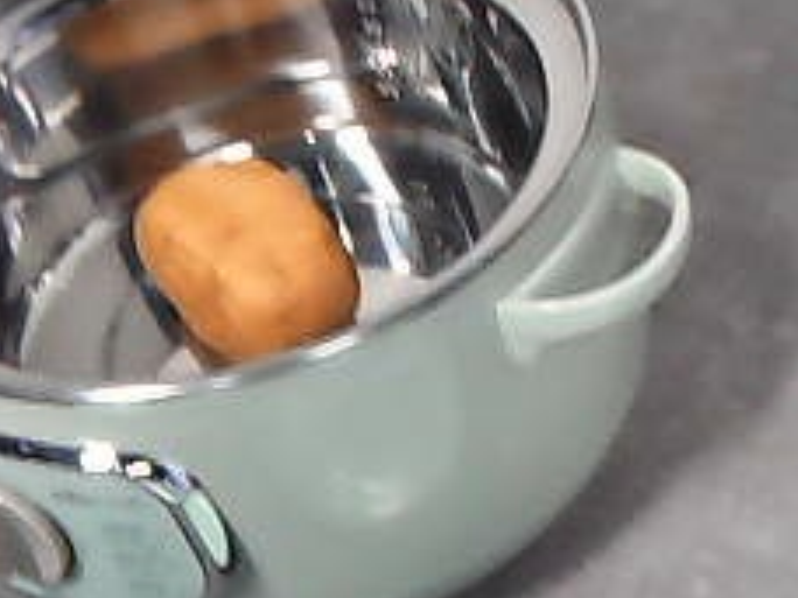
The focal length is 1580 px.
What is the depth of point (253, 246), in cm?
49.7
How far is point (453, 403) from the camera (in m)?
0.442
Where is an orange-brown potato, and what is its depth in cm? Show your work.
Pixel: (239, 243)
Edge pixels: (175, 305), (317, 210)
Span in pixels = √((317 − 175)² + (305 − 210)²) = 171 px
Real span ≈ 5.7 cm
Depth = focal length × real span ÷ span in pixels = 1580 × 5.7 ÷ 171 = 52.7 cm
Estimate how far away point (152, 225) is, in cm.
52.0
